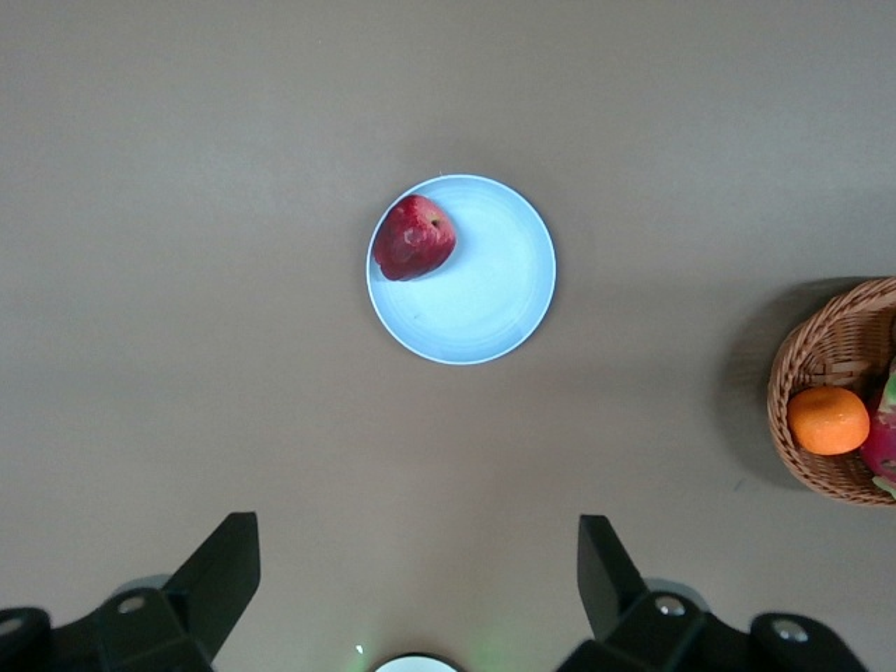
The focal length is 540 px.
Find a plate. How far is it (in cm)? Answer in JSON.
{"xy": [492, 280], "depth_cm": 59.0}
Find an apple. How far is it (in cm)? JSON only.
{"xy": [415, 238], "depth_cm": 52.4}
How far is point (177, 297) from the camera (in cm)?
61.2
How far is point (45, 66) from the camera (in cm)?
56.4
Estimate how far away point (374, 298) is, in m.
0.578
